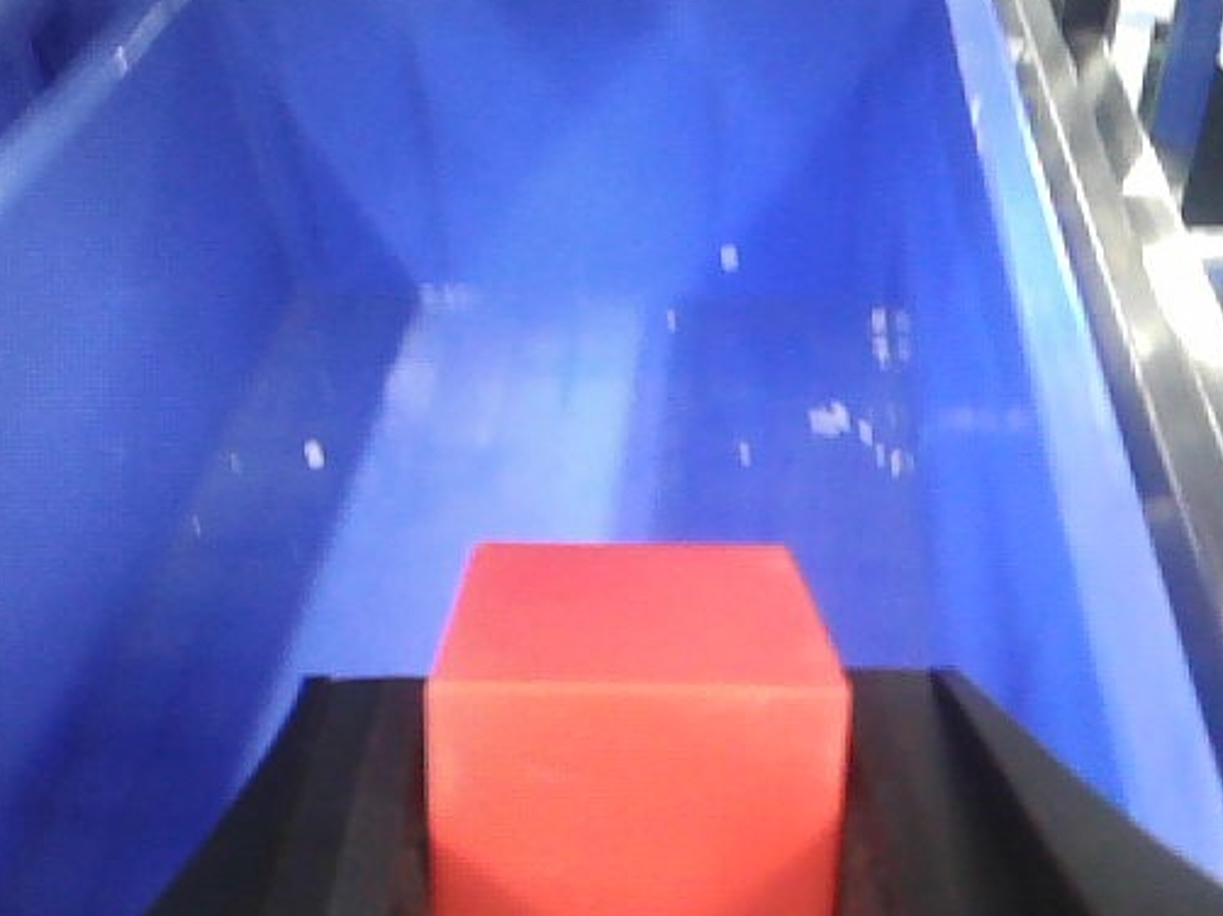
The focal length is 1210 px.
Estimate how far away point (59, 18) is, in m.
0.569
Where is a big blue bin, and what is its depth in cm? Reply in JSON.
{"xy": [366, 274], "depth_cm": 63.4}
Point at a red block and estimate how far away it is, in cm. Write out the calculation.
Location: (641, 702)
Opposite edges: (429, 792), (841, 792)
Size in pixels = 841 - 429 = 412 px
Physical size ≈ 3.5 cm
Distance from the camera = focal length × physical size / size in pixels = 1210 × 3.5 / 412 = 10.3 cm
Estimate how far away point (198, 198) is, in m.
0.534
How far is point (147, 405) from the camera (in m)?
0.492
